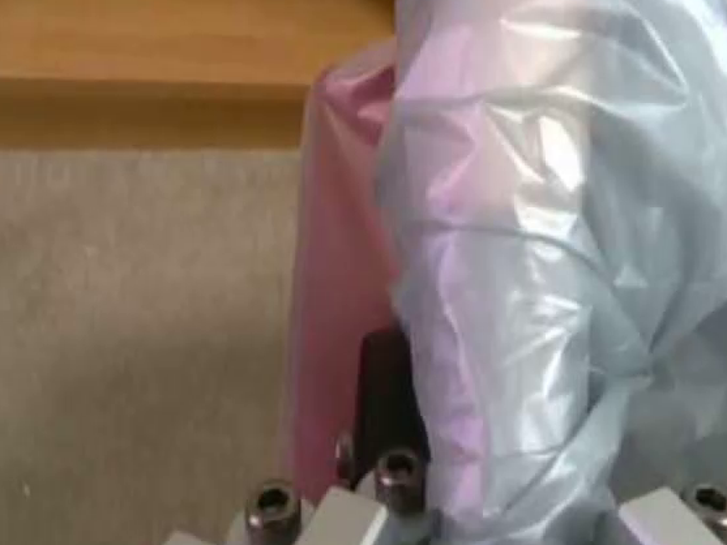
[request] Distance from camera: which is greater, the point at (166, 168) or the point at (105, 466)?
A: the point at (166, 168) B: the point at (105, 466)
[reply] A: the point at (166, 168)
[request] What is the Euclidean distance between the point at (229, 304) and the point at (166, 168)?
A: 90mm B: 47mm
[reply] A: 90mm
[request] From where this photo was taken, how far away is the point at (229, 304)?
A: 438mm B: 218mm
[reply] A: 438mm
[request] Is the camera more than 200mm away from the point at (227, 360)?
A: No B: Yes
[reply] B: Yes
